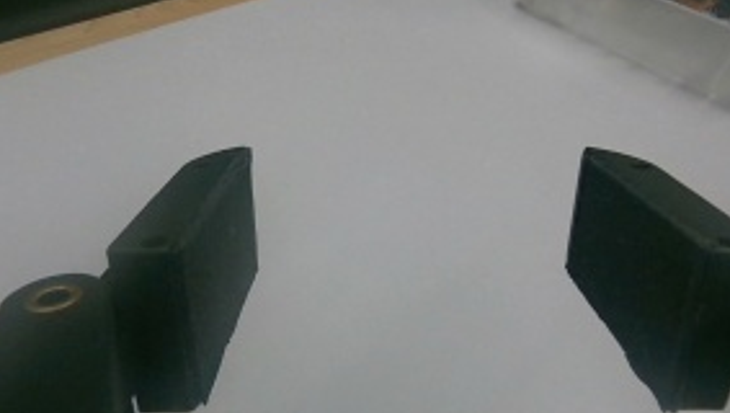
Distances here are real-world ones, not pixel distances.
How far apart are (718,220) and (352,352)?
0.163m

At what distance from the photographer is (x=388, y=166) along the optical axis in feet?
1.008

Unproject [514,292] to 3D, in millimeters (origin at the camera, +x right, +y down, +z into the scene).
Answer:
(67, 39, 249)

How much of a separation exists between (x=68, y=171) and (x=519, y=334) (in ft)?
0.758

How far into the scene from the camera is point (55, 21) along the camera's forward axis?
1.676 meters

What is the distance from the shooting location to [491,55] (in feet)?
1.342

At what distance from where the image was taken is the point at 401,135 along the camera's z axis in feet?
1.081

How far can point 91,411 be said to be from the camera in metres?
0.056

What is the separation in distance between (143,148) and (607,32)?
0.340 metres

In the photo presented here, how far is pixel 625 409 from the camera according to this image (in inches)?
8.32

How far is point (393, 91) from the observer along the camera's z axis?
0.363 meters

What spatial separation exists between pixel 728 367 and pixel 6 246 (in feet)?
0.879

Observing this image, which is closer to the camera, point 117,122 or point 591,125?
point 117,122

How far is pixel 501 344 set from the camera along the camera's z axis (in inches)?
9.00

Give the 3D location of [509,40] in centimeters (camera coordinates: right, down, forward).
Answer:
(11.2, -12.9, 43.0)

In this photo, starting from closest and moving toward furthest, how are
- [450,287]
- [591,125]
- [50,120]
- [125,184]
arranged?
[450,287], [125,184], [50,120], [591,125]

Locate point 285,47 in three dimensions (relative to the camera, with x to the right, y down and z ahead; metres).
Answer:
(-0.055, -0.111, 0.392)

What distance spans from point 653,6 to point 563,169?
160 mm

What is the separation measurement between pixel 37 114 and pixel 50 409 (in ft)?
1.018

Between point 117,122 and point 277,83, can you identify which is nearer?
point 117,122

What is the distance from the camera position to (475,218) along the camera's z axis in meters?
0.283

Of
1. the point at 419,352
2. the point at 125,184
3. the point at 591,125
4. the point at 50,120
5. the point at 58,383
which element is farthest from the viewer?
the point at 591,125

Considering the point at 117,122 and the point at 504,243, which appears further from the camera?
the point at 117,122
